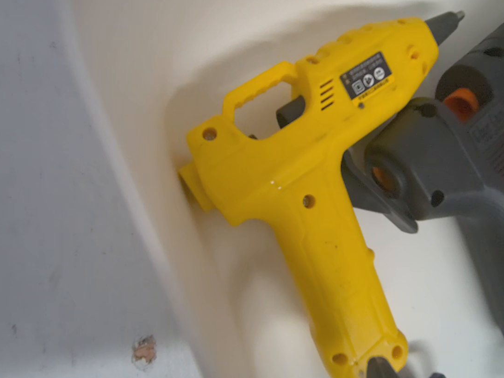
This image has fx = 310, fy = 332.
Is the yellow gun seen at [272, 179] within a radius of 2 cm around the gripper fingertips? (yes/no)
no
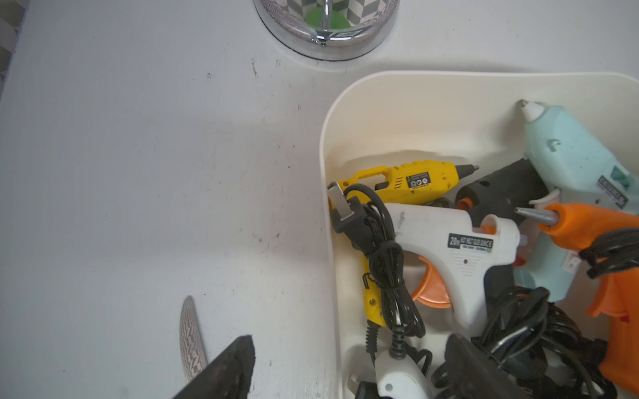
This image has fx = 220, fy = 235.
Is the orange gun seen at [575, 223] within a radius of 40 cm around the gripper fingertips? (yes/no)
yes
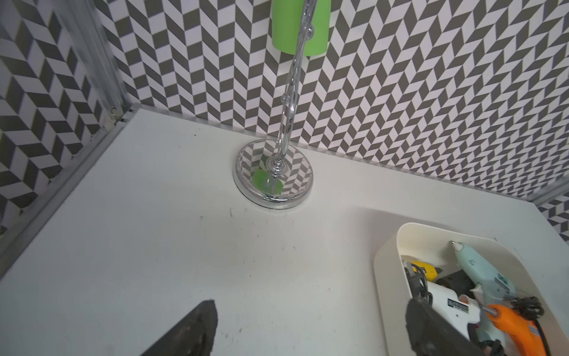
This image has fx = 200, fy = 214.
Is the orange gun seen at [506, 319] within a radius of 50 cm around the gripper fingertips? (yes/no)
yes
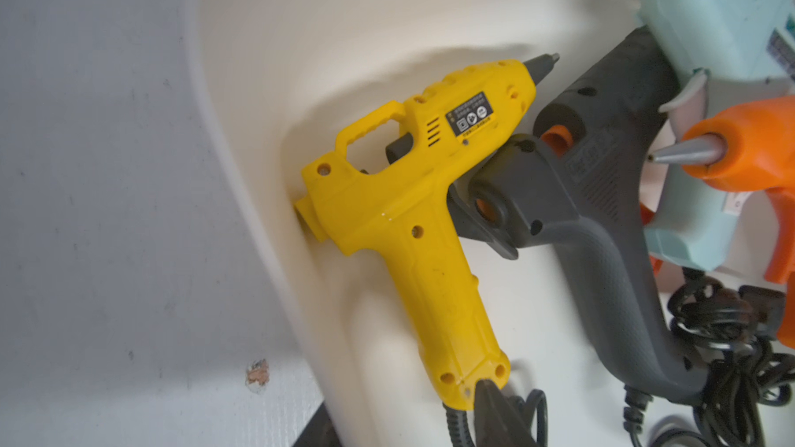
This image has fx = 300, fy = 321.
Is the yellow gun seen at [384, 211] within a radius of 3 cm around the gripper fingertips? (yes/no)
no
